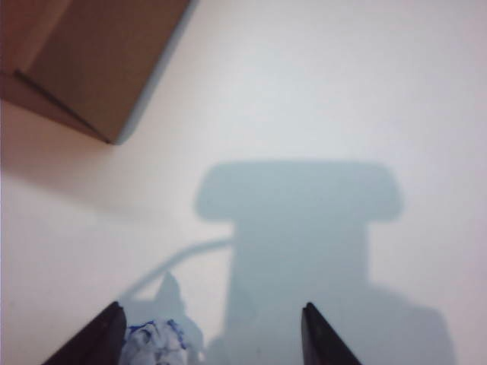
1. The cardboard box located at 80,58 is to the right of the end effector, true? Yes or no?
no
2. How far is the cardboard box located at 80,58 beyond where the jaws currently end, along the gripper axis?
Approx. 1.9 in.
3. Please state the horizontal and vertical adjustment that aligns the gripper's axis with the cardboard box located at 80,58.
Left: 1.7 in, then up: 2.3 in.
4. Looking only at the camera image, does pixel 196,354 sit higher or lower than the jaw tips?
Lower.
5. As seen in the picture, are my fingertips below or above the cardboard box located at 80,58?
Below.
